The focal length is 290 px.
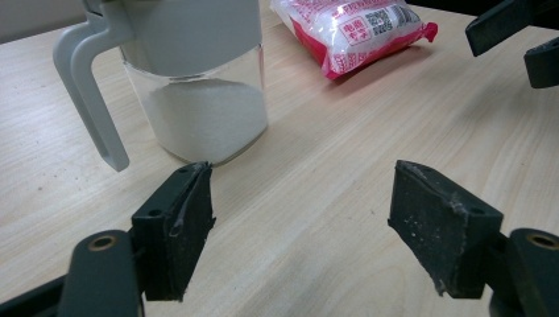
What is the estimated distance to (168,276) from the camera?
69mm

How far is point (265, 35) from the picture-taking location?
362 millimetres

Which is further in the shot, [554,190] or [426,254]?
[554,190]

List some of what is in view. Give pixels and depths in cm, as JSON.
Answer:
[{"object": "jar", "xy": [198, 85], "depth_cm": 14.8}]

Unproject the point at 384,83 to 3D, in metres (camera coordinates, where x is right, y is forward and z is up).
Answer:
(0.097, 0.263, 0.069)

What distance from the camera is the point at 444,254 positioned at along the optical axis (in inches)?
2.85

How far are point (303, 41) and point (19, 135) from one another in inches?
10.16

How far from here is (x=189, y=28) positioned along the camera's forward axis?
12.9cm

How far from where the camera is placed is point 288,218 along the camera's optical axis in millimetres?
160

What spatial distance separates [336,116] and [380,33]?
9.8 centimetres

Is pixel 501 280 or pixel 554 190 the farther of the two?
pixel 554 190

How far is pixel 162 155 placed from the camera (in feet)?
0.664

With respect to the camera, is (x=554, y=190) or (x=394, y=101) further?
(x=394, y=101)

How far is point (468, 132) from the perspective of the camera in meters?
0.209

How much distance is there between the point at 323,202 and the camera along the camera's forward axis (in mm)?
167

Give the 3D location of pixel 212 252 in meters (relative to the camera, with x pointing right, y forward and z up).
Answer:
(-0.034, 0.147, -0.048)

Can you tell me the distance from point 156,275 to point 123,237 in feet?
0.040

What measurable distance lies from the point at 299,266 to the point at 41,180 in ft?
0.586
